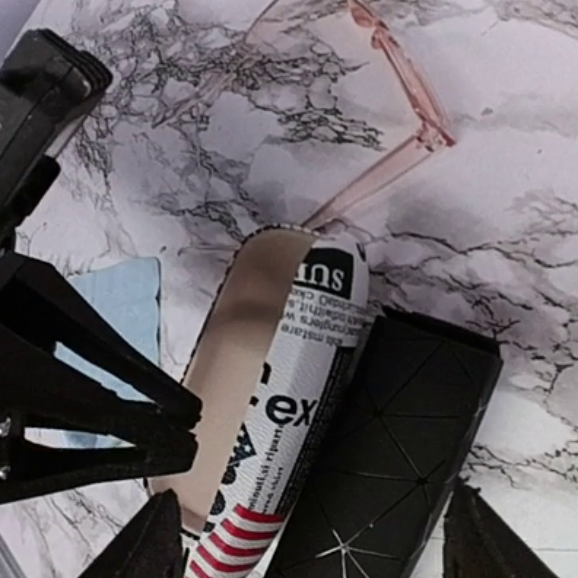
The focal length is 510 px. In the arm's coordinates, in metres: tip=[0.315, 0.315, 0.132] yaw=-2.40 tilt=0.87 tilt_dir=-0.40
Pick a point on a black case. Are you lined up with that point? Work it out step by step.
Black case: at (402, 431)
Spot straight below the gripper: (419, 473)
Offset right in the picture ≈ -0.006 m
Offset up in the picture ≈ 0.017 m
Picture right, in the arm's axes = (cos(yaw), sin(yaw)) = (cos(-2.40), sin(-2.40)) = (-0.737, -0.675)
Picture up, in the arm's axes = (-sin(yaw), cos(yaw)) = (0.675, -0.737)
Move = offset right · picture right + offset up · picture up = -0.006 · (-0.737, -0.675) + 0.017 · (0.675, -0.737) = (0.016, -0.008) m
New position = tip + move = (0.315, 0.315) + (0.016, -0.008) = (0.331, 0.307) m
Distance to move = √(0.016² + (-0.008)²) = 0.018 m
Lined up (within 0.02 m)? 0.018 < 0.02, so yes
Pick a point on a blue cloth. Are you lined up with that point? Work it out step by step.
Blue cloth: at (123, 292)
Spot straight below the gripper: (419, 473)
Offset right in the picture ≈ -0.191 m
Offset up in the picture ≈ 0.099 m
Picture right, in the arm's axes = (cos(yaw), sin(yaw)) = (cos(-2.40), sin(-2.40)) = (-0.737, -0.675)
Picture up, in the arm's axes = (-sin(yaw), cos(yaw)) = (0.675, -0.737)
Move = offset right · picture right + offset up · picture up = -0.191 · (-0.737, -0.675) + 0.099 · (0.675, -0.737) = (0.208, 0.056) m
New position = tip + move = (0.315, 0.315) + (0.208, 0.056) = (0.523, 0.371) m
Distance to move = √(0.208² + 0.056²) = 0.215 m
Lined up (within 0.02 m)? 0.215 ≥ 0.02, so no
